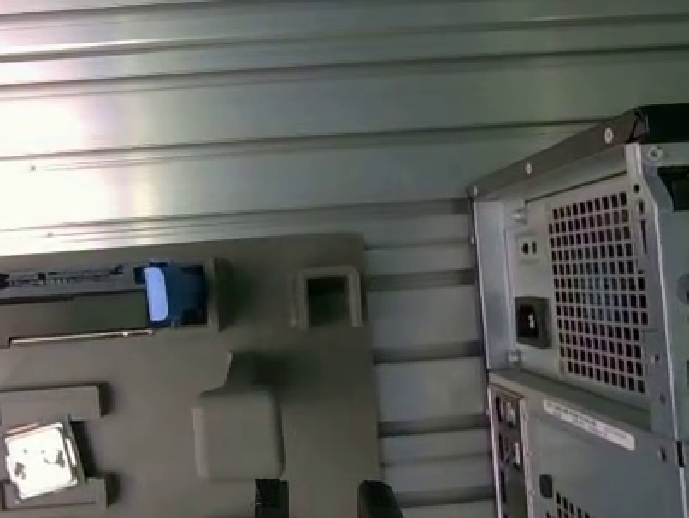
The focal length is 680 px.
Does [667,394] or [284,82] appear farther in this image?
[284,82]

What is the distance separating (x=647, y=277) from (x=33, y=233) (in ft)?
0.970

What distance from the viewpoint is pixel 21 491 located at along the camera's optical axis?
12.92 inches

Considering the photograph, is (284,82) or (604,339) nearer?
(604,339)

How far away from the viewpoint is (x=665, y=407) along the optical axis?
214 mm

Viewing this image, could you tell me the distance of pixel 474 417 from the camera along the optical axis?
0.380 m

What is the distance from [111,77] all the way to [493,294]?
239 millimetres

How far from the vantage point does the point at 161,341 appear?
352mm

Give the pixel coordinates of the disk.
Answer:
[53, 305]

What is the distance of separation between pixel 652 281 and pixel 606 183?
0.200 feet

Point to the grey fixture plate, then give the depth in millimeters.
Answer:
(265,346), 361 millimeters

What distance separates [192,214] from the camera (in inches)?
14.35

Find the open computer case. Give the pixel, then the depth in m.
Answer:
(607, 279), 0.274 m

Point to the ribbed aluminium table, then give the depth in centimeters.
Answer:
[248,5], 37.1 centimeters

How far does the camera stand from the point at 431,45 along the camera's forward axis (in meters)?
0.384

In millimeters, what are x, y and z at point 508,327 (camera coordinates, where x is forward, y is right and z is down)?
(369, 86, 36)

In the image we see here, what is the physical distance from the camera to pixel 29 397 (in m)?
0.333

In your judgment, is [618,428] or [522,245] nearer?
[618,428]

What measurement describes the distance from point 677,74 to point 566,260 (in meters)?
0.174

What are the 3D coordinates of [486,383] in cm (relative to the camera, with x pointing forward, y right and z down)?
(38.0, 7.7, 6.8)

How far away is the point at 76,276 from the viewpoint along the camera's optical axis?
20.6 cm
